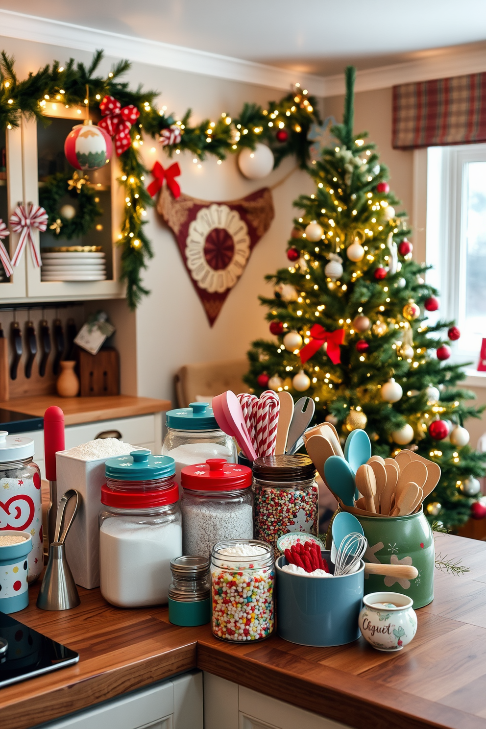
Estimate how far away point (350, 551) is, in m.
1.15
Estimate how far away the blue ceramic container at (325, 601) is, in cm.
109.1
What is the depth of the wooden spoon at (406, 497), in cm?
118.4
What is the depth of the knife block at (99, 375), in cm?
385.2
